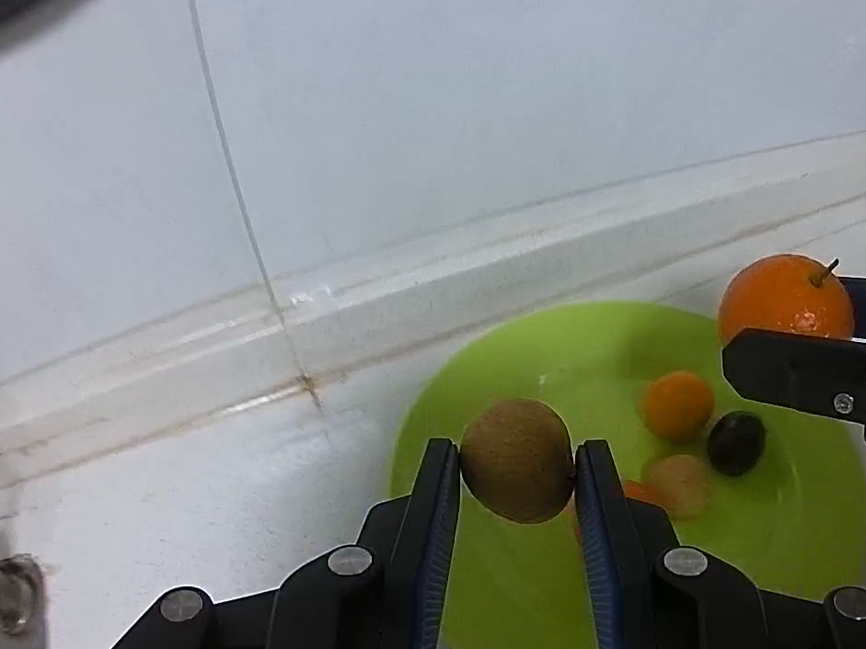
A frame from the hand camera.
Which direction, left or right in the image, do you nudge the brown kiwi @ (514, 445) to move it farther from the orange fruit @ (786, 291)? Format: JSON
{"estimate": "left"}

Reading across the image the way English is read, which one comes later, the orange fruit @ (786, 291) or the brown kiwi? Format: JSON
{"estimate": "the orange fruit"}

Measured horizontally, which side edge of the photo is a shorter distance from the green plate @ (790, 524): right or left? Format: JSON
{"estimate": "right"}

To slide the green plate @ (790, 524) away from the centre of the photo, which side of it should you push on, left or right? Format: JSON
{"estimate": "left"}

